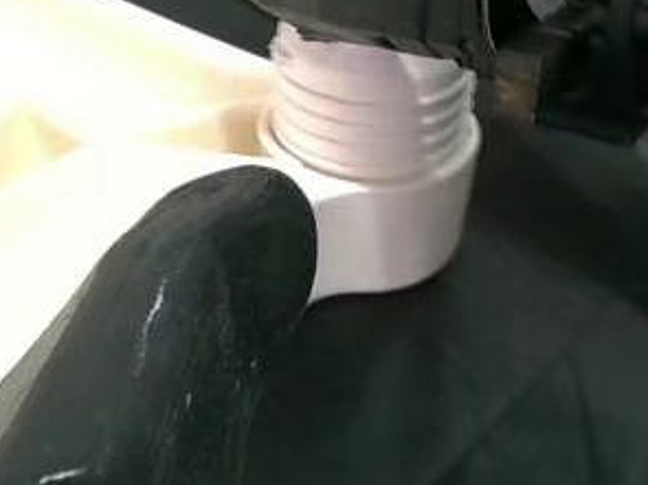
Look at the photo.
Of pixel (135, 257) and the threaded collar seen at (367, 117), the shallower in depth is pixel (135, 257).
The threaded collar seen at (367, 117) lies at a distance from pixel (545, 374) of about 6.7 cm.
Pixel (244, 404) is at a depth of 8.2 cm.
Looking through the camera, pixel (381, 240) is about 20.3 cm away.
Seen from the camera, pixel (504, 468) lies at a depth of 17.4 cm.
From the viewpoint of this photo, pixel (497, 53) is 15.1 cm away.
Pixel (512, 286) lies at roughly 21.5 cm from the camera.
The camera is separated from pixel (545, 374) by 19.2 cm.
